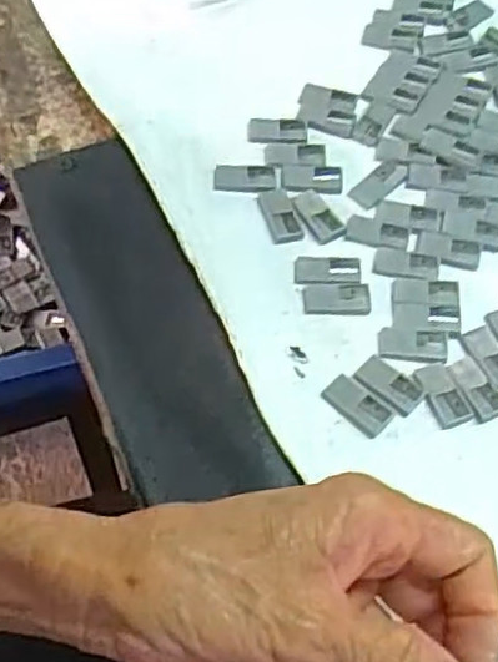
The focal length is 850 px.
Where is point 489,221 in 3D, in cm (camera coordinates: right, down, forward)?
(10.9, -4.9, 38.6)

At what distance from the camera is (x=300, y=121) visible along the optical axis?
411mm

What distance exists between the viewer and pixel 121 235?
363 millimetres

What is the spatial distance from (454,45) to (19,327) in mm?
303

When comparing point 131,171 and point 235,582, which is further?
point 131,171

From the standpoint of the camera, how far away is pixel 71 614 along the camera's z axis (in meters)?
0.220

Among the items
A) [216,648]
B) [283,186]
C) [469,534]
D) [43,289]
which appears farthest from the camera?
[43,289]

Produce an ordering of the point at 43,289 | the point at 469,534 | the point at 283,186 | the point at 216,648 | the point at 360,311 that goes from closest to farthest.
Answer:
the point at 216,648 → the point at 469,534 → the point at 360,311 → the point at 283,186 → the point at 43,289

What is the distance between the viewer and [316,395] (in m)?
0.336

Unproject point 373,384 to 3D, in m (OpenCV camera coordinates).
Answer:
(0.050, 0.022, 0.340)

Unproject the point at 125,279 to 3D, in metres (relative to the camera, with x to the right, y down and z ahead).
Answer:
(-0.051, -0.021, 0.355)

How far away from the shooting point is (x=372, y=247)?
37.4 cm

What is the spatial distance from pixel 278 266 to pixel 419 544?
0.166m

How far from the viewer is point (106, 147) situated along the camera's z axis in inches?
15.32

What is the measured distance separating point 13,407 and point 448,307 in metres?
0.240

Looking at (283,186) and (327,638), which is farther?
(283,186)

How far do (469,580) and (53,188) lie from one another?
0.244 metres

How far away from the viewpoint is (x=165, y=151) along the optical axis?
39.7 centimetres

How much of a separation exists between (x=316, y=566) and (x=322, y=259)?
182 millimetres

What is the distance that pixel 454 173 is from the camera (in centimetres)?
39.7

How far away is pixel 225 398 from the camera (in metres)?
0.323

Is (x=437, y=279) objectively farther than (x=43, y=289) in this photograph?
No

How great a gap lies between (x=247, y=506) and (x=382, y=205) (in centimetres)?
20.4
